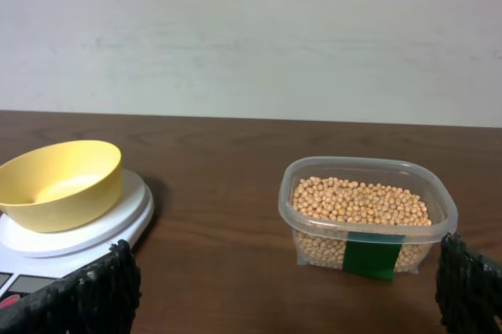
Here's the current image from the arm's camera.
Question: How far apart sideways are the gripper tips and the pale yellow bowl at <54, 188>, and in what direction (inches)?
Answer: Left by 10.1 inches.

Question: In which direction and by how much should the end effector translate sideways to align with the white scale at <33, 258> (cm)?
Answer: Left by 23.7 centimeters.

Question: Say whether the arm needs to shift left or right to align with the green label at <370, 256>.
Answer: Right.

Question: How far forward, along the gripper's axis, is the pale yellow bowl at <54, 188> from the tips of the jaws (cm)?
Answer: About 22.1 centimeters.

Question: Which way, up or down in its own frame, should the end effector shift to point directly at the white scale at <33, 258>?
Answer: Down.

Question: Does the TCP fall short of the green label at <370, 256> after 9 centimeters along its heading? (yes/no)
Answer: Yes.

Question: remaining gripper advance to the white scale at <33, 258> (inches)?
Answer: About 5.8 inches.

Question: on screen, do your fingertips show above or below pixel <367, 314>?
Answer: Above.

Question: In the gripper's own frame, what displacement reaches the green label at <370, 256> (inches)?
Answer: Right by 3.1 inches, down by 4.5 inches and forward by 5.5 inches.

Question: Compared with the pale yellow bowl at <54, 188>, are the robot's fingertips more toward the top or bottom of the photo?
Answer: Bottom.

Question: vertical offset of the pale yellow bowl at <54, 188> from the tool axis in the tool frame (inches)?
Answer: Down by 3.6 inches.

